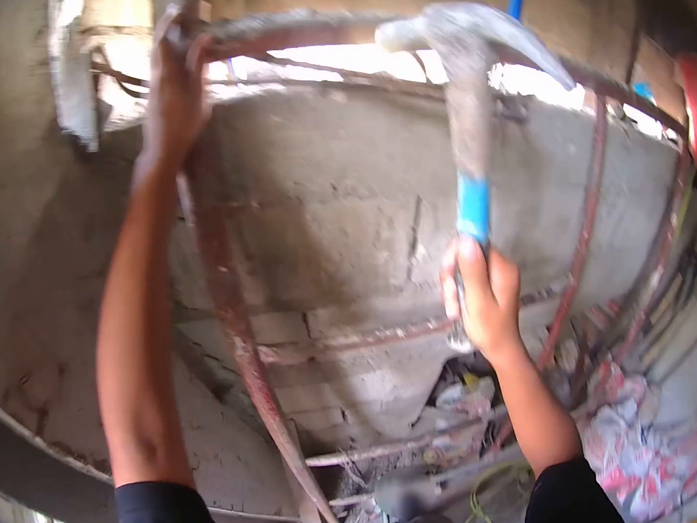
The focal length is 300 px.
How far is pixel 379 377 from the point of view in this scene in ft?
2.456

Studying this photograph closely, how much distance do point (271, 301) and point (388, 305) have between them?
0.218 metres

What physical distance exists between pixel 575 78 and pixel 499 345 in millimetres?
397

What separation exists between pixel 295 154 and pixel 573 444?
19.22 inches

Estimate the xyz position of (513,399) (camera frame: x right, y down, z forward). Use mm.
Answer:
(173, 148, 256)

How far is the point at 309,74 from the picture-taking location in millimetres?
285

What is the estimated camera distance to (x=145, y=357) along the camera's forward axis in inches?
6.77

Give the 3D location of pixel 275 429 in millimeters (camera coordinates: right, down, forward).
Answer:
(-133, 302, 462)

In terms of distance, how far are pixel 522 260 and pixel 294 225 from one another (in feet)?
1.487

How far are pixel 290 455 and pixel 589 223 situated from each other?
737mm

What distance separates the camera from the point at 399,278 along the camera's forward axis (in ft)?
1.674

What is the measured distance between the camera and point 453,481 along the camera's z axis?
985 millimetres

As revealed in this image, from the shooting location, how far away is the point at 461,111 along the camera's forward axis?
0.157m

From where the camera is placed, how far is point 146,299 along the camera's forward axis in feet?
0.608

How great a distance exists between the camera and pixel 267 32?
0.212 metres

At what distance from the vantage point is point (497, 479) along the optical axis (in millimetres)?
953

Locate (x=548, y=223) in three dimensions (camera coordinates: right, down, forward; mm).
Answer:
(389, -73, 481)
